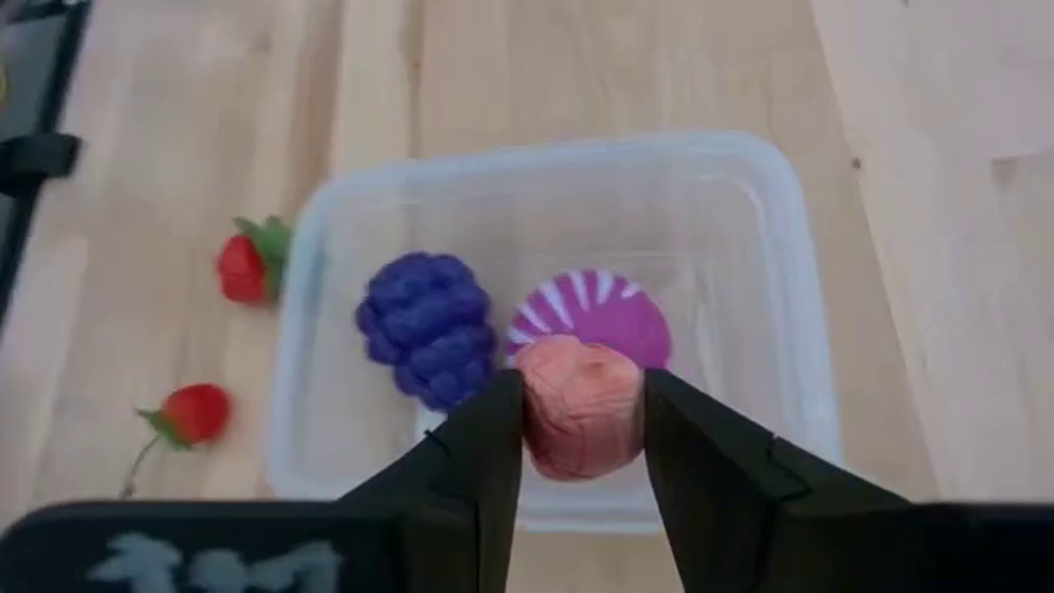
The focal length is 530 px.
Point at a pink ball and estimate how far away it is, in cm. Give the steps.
Pixel: (583, 430)
Endpoints: (578, 341), (578, 480)
Apparent size = 480 - 341 = 139 px
True size ≈ 2.7 cm
Depth = focal length × true size / apparent size = 530 × 2.7 / 139 = 10.3 cm
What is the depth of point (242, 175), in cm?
27.7
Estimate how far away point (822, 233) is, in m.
0.209
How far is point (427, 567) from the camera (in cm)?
4.4
